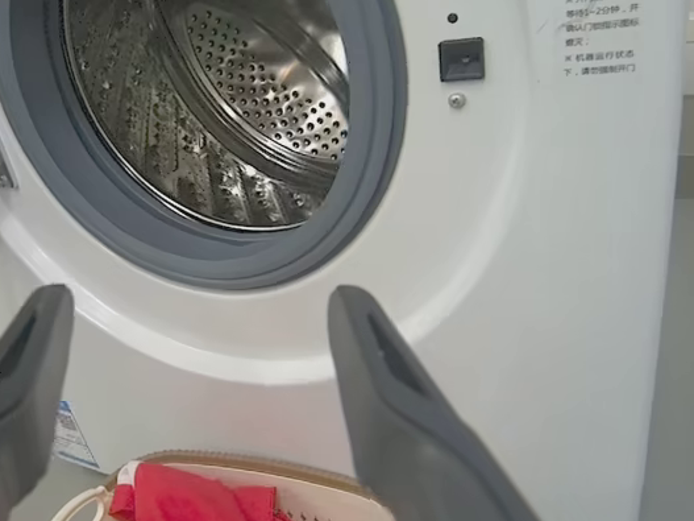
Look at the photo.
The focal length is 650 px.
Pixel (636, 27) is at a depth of 0.293m.
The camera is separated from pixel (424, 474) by 0.074m.
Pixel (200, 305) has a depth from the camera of 0.505m.
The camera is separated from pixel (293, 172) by 0.711m.
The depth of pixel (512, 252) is 0.364m.
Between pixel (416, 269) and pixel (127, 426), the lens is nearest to pixel (416, 269).
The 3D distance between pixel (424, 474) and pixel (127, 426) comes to 0.585m.
